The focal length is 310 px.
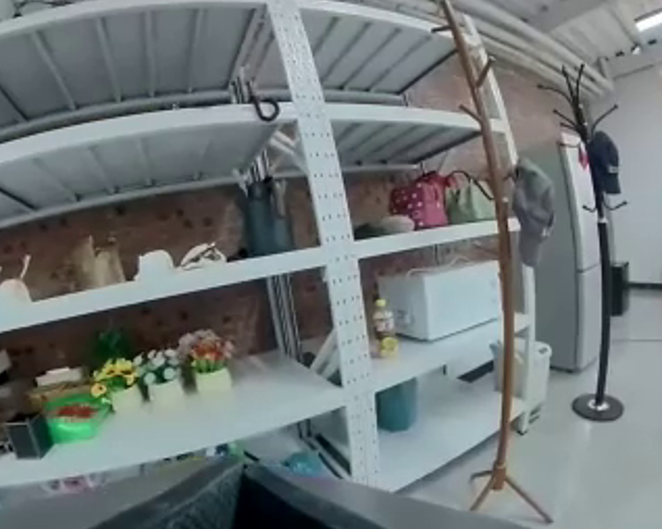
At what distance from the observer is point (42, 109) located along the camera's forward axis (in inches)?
36.33

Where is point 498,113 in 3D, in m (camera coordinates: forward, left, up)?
(1.342, -0.753, 0.667)

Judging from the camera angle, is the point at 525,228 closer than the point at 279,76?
Yes

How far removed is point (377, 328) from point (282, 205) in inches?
21.38

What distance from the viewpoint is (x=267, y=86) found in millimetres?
1458

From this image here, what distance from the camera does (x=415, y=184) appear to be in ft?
4.28

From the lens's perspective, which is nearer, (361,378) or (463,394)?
(361,378)

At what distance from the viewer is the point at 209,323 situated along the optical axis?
1340 millimetres

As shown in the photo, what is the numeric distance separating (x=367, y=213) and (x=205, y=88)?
1.03 meters

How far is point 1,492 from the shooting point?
0.69 m

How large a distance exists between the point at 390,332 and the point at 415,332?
0.630ft

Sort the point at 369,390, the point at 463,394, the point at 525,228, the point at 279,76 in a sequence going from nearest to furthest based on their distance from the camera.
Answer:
the point at 525,228 → the point at 369,390 → the point at 279,76 → the point at 463,394

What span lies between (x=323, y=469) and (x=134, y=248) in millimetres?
1211

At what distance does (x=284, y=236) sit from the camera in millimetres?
873

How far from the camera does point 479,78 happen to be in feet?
2.85

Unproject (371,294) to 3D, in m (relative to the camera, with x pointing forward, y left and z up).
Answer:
(1.740, -0.223, -0.161)

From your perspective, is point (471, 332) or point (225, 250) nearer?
point (471, 332)

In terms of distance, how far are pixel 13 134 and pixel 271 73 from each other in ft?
3.95

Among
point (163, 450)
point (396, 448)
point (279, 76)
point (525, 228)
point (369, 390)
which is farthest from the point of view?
point (279, 76)

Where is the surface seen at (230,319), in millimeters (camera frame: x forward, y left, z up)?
(1389, 464, -253)

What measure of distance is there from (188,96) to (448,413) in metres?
1.90

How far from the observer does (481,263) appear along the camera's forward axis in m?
1.33

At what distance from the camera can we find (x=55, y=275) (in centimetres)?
103.0
